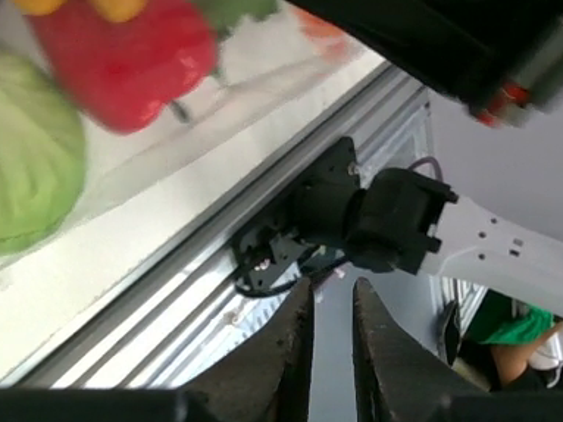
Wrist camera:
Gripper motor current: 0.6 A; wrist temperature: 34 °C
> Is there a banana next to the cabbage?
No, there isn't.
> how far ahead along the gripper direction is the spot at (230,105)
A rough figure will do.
The spot at (230,105) is 279 mm ahead.
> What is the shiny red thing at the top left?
A red bell pepper.
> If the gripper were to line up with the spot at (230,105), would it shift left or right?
I'm going with left.
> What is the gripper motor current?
0.6 A
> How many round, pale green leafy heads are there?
There is one.
